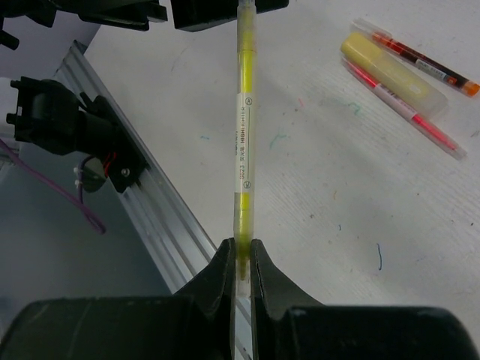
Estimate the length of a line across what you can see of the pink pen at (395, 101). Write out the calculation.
Actual size ~ 15.3 cm
Endpoints: (343, 60), (463, 156)
Size in pixels = sqrt((463 - 343)**2 + (156 - 60)**2) = 154 px
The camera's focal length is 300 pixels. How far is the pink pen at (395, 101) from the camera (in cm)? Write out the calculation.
Depth = focal length * actual size / size in pixels = 300 * 15.3 / 154 = 29.8 cm
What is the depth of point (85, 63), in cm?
60.2
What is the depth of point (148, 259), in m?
0.42
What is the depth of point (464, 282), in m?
0.24
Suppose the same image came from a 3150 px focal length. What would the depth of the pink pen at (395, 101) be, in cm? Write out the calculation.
Depth = focal length * actual size / size in pixels = 3150 * 15.3 / 154 = 313.0 cm
